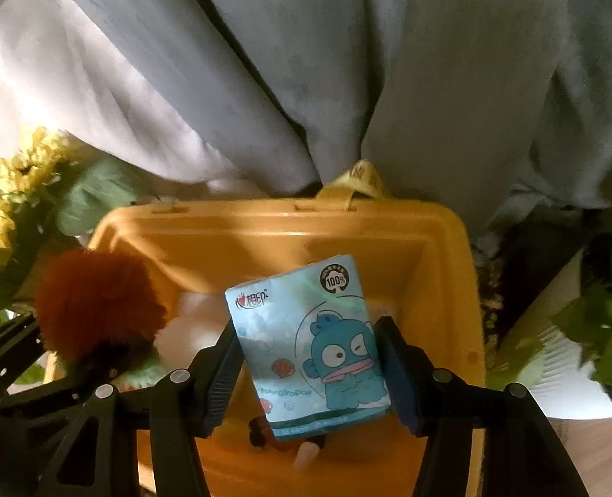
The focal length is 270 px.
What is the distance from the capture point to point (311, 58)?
13.0 cm

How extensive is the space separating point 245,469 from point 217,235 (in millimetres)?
174

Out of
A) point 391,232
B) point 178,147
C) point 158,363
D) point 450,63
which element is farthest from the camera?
point 178,147

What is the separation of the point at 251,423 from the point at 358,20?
291 mm

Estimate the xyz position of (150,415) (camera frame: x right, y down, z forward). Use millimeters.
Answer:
(-43, 46, 56)

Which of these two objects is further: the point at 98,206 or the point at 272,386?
the point at 98,206

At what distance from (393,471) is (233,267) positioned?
217 millimetres

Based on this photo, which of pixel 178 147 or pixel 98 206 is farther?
pixel 178 147

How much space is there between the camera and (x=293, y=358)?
97 millimetres

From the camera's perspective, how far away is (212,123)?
169mm

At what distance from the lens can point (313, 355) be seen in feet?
0.32

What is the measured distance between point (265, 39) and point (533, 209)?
0.30 metres

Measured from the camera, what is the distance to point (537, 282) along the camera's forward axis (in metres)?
0.20

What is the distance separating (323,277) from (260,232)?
0.10 m

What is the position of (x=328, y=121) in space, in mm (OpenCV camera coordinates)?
(15, -88, 175)

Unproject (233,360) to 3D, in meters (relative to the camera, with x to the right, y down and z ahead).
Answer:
(-0.027, 0.041, 0.093)

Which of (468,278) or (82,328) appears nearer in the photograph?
(82,328)

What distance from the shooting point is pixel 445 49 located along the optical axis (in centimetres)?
7.4

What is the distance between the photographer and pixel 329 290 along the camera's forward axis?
0.325 feet

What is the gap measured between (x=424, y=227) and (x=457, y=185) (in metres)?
0.04

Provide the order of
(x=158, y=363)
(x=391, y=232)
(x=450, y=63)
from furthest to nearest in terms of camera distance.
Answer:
(x=391, y=232)
(x=158, y=363)
(x=450, y=63)

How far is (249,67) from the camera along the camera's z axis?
14.0cm

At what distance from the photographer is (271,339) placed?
0.322 feet
